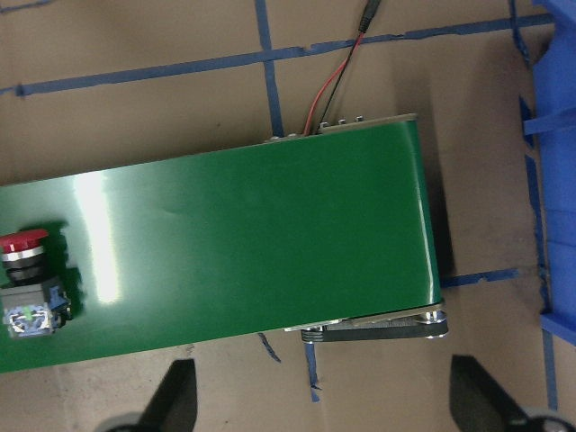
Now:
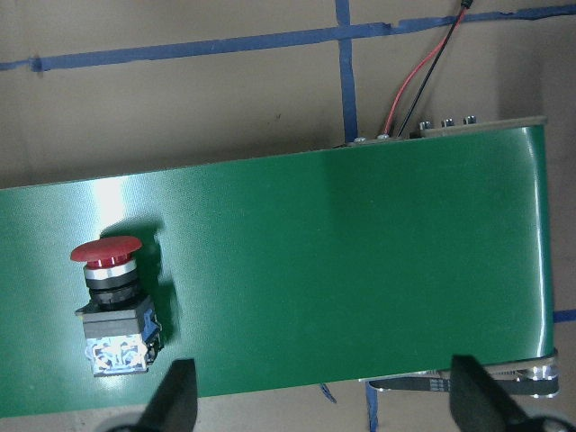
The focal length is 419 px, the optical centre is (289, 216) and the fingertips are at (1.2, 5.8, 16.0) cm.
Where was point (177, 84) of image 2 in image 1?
[134, 102]
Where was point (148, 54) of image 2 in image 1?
[110, 79]
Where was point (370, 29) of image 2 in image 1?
[288, 52]
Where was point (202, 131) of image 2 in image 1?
[156, 139]
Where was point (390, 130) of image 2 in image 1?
[309, 132]
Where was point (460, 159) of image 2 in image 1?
[351, 150]
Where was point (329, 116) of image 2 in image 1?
[260, 123]
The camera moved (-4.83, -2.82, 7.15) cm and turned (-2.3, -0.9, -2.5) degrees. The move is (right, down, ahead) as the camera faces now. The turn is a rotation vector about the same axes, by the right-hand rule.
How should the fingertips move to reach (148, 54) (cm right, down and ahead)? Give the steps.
Same point in image 1: (110, 79)
Lens distortion: small
With the camera's turn undone = (110, 79) rotated by (2.3, 0.9, 2.5) degrees = (122, 53)
Shift in x = 122 - 148 = -26 px
Pixels from centre = 122 - 289 = -167 px
Depth = (focal length · move right - pixels from centre · move ahead) / shift = (419 · (-4.83) - (-167) · 7.15) / (-26) = (-2023.77 - (-1194.05)) / (-26) = -829.72 / (-26) = 31.9 cm
Right of the camera = (x - centre x) · depth / focal length = (148 - 289) · 31.9 / 419 = -10.7 cm
Down from the camera = (y - centre y) · depth / focal length = (54 - 216) · 31.9 / 419 = -12.3 cm
Offset = (right, down, depth) - fingertips = (-10.7, -12.3, 31.9) - (1.2, 5.8, 16.0) = (-11.9, -18.1, 15.9) cm
Between the fingers? no
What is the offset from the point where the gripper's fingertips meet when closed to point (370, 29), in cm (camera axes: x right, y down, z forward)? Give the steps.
Same point in image 1: (288, 52)
Lens distortion: small
With the camera's turn undone = (288, 52) rotated by (2.3, 0.9, 2.5) degrees = (302, 33)
Shift in x = 302 - 370 = -68 px
Pixels from centre = 302 - 289 = 13 px
Depth = (focal length · move right - pixels from centre · move ahead) / shift = (419 · (-4.83) - 13 · 7.15) / (-68) = (-2023.77 - 92.95) / (-68) = -2116.72 / (-68) = 31.1 cm
Right of the camera = (x - centre x) · depth / focal length = (370 - 289) · 31.1 / 419 = 6.0 cm
Down from the camera = (y - centre y) · depth / focal length = (29 - 216) · 31.1 / 419 = -13.9 cm
Offset = (right, down, depth) - fingertips = (6.0, -13.9, 31.1) - (1.2, 5.8, 16.0) = (4.8, -19.7, 15.1) cm
Between the fingers? no
